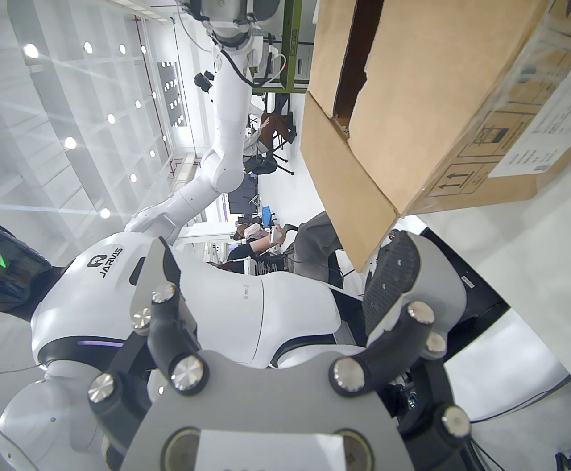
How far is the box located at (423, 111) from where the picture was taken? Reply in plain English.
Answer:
The box located at (423, 111) lies at roughly 0.14 m from the camera.
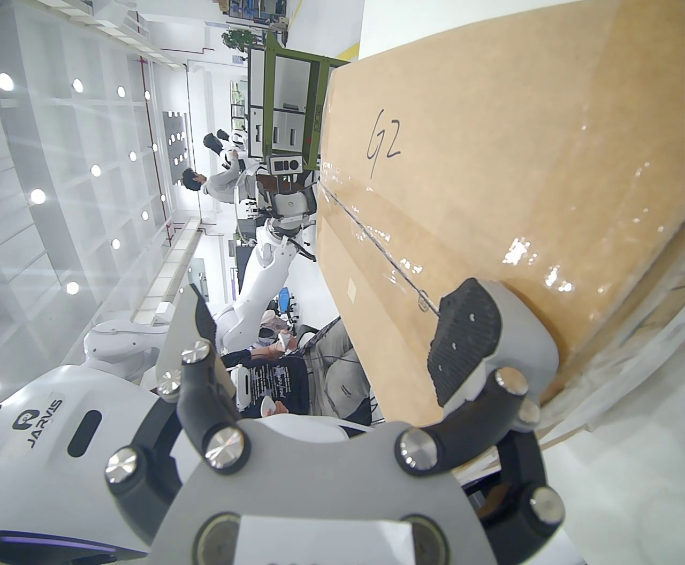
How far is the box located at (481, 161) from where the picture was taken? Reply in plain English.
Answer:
The box located at (481, 161) lies at roughly 0.09 m from the camera.
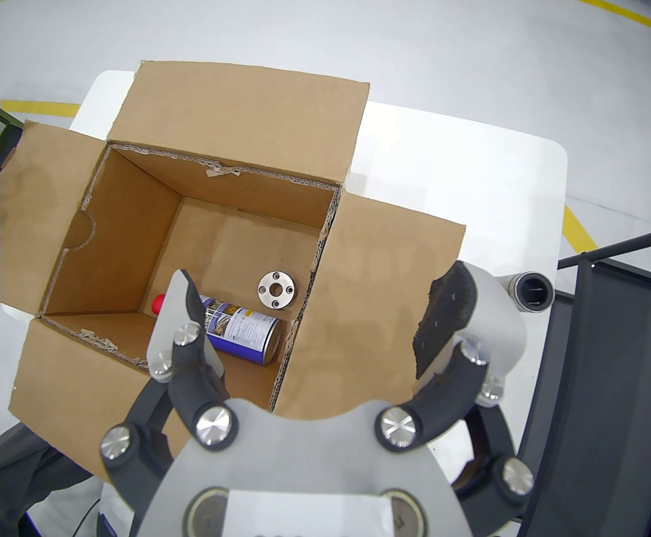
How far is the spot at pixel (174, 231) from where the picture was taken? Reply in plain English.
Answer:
The spot at pixel (174, 231) lies at roughly 0.42 m from the camera.
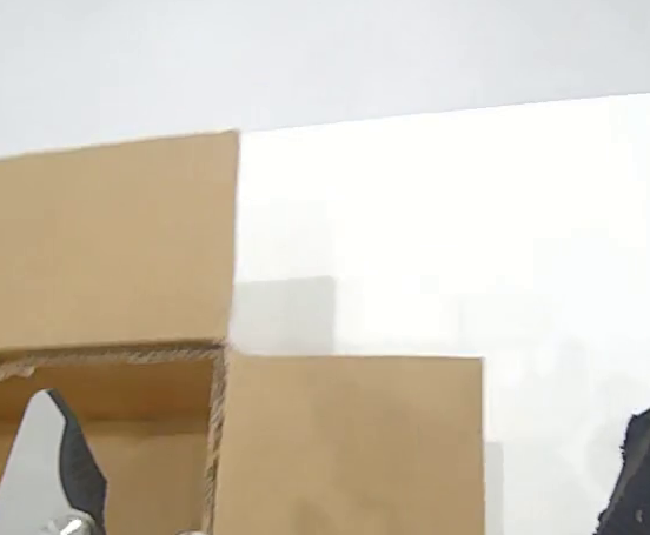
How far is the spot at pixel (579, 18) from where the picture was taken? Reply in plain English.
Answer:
The spot at pixel (579, 18) lies at roughly 1.31 m from the camera.
